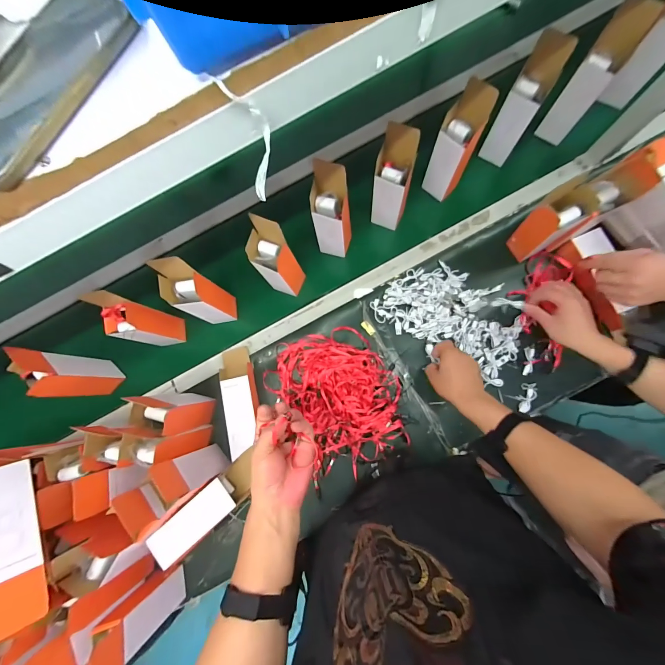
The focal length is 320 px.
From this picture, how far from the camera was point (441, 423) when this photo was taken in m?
0.703

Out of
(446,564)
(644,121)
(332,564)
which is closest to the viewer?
(446,564)

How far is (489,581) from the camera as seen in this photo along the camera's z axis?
0.880 feet

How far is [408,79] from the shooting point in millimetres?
1133

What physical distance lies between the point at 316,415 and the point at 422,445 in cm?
23.9

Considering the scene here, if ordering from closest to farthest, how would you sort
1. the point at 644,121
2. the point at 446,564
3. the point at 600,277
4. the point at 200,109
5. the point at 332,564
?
the point at 200,109
the point at 446,564
the point at 332,564
the point at 600,277
the point at 644,121

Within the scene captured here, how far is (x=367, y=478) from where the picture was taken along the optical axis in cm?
67.4

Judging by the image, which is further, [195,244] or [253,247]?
[195,244]

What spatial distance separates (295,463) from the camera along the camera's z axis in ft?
1.392

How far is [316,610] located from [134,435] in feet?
1.344

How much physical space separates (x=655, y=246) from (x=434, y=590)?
2.499ft

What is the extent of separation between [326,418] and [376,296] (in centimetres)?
30.4

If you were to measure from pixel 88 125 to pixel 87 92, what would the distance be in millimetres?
20

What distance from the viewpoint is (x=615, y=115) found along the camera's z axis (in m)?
0.726

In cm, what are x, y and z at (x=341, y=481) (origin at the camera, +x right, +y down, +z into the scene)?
(2.0, 32.2, 68.2)

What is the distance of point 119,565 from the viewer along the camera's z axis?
0.556 m

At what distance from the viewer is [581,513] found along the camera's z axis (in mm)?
356

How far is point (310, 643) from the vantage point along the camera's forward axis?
31.7 cm

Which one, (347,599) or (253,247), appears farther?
(253,247)

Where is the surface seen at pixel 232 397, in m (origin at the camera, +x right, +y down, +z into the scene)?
(-0.218, 0.141, 0.684)

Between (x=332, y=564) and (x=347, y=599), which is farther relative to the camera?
(x=332, y=564)

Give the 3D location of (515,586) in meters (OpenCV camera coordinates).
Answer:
(0.151, 0.209, 0.259)

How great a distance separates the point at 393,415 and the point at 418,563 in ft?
1.257
